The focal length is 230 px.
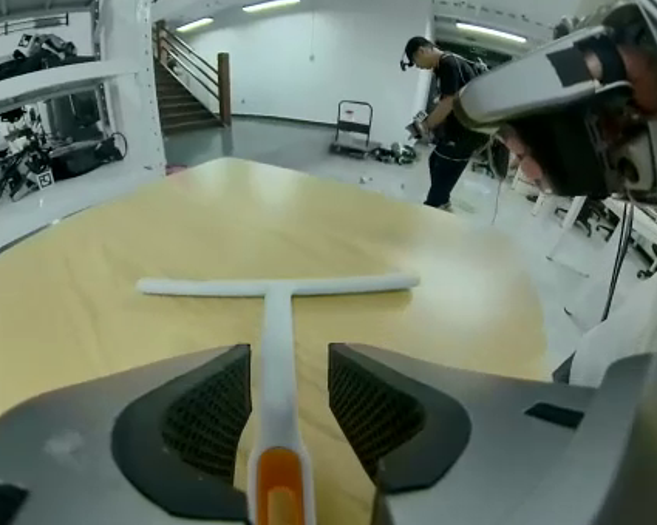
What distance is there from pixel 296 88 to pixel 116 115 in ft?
12.25

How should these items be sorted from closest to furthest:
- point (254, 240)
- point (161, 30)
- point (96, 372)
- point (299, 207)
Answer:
point (96, 372), point (254, 240), point (299, 207), point (161, 30)

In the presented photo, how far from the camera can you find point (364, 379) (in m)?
0.09

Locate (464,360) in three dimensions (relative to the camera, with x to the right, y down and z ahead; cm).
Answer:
(10.1, 7.3, 16.2)

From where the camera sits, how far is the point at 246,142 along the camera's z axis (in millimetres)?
3086

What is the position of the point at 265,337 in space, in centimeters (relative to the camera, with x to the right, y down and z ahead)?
(-4.0, 5.0, 14.8)

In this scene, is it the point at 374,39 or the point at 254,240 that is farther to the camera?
the point at 374,39

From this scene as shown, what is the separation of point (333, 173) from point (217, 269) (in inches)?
103.93

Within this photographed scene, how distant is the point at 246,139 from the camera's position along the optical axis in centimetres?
320.3

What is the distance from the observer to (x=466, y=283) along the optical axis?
0.23 meters

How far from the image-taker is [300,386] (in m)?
0.14

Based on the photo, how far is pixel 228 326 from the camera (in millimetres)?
162

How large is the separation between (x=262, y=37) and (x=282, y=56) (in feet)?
1.98

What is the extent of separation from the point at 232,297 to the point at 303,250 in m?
0.09

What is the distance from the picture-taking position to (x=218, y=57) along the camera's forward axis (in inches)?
100.40

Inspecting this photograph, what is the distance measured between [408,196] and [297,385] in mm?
2539

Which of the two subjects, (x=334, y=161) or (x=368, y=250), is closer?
(x=368, y=250)

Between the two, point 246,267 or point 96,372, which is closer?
point 96,372

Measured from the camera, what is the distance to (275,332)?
151mm

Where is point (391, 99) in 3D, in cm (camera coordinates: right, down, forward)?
(110.8, -256.7, 322.3)

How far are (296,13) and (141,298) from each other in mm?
4986

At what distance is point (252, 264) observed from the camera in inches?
8.54

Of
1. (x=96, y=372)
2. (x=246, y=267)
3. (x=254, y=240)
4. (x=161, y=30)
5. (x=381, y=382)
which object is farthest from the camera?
(x=161, y=30)
